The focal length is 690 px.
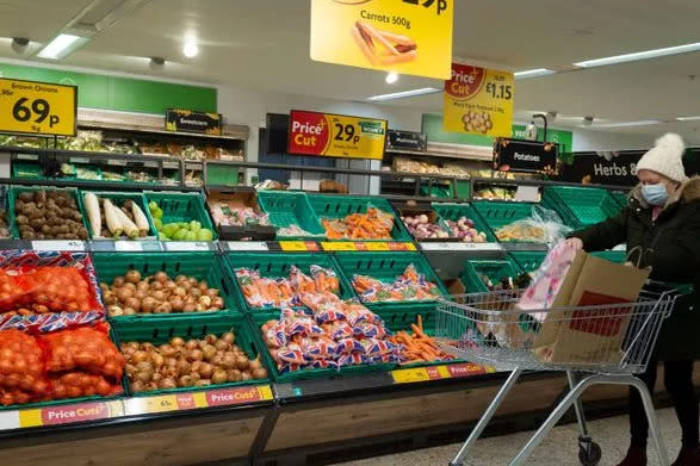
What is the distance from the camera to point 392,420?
353 centimetres

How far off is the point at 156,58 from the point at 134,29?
6.85 ft

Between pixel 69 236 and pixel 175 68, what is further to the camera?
pixel 175 68

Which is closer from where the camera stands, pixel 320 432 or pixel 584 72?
pixel 320 432

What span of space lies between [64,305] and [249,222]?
49.9 inches

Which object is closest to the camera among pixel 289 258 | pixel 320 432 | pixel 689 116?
pixel 320 432

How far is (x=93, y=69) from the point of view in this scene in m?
12.2

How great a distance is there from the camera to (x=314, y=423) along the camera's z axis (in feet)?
10.8

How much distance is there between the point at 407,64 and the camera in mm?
4520

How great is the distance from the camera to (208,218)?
4.05 meters

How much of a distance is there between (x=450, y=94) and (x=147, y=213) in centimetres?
581

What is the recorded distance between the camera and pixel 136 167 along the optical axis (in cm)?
1109

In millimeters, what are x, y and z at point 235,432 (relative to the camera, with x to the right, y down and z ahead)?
(-511, 893, 3101)

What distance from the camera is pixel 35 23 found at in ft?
28.6

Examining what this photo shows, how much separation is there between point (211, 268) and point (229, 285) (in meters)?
0.21

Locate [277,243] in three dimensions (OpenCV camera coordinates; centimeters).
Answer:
(-41, 6, 398)

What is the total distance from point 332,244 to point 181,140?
9.39 m

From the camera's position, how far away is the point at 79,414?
276cm

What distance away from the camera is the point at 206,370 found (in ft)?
10.6

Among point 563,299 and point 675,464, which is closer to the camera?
point 563,299

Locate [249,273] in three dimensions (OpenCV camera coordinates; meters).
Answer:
(-0.56, 0.23, 3.89)

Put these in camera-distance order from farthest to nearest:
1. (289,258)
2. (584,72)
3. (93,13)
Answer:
(584,72)
(93,13)
(289,258)

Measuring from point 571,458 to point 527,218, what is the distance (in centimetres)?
206
